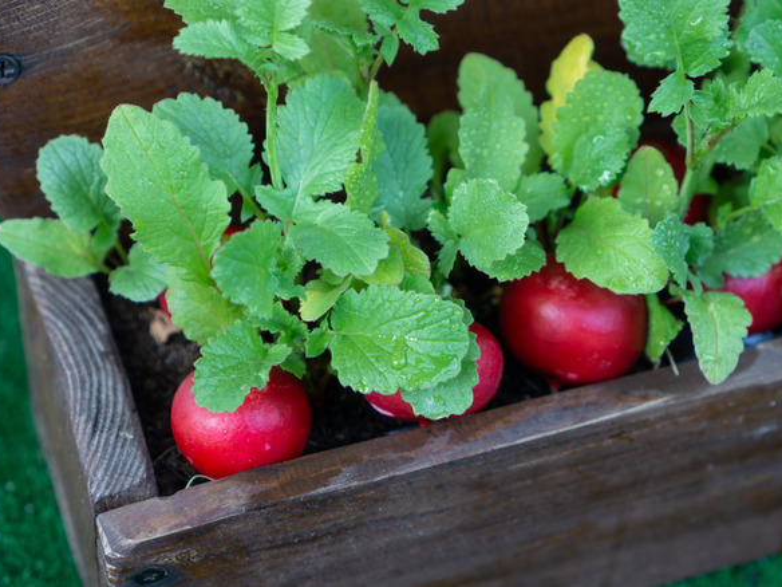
From where the picture was taken, the red radish located at (571,326) is about 35 cm away.
The green leaf located at (164,189) sits 33 cm from the camera.
From where the picture was taken, the surface at (612,412) is about 36 cm away.
From where the picture was taken, the surface at (481,216) is about 33 cm away.
